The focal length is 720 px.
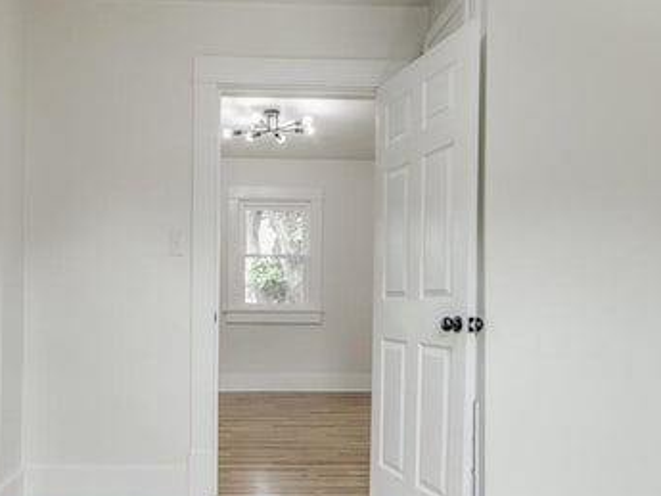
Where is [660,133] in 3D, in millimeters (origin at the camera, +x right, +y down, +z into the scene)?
(1225, -422, 2766)

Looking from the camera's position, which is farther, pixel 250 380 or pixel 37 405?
pixel 250 380

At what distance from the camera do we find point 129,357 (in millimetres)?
3333

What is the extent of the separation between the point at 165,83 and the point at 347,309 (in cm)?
436

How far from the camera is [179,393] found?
3.36m

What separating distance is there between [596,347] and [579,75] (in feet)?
3.31

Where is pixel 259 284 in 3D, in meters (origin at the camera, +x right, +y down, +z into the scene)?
(-0.74, 0.39, 7.44)

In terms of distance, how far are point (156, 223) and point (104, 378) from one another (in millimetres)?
767

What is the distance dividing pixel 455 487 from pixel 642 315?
952 mm

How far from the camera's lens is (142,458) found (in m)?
3.31

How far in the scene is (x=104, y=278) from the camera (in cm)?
334

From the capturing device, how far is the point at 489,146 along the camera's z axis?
272 centimetres

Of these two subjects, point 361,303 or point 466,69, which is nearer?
point 466,69

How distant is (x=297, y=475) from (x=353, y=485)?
339 mm

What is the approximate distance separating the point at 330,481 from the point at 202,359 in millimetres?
1022

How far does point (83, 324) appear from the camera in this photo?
3.32 m

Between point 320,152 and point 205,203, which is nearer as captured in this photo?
point 205,203

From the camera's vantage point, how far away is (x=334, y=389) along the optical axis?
7.35 meters

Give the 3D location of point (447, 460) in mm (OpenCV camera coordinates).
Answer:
(439, 803, 2678)

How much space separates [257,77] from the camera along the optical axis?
3452 millimetres

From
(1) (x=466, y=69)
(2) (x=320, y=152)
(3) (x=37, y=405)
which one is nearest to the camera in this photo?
(1) (x=466, y=69)

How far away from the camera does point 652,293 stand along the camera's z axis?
2.73m

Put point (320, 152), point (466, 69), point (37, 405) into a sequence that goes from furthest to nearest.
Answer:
point (320, 152)
point (37, 405)
point (466, 69)
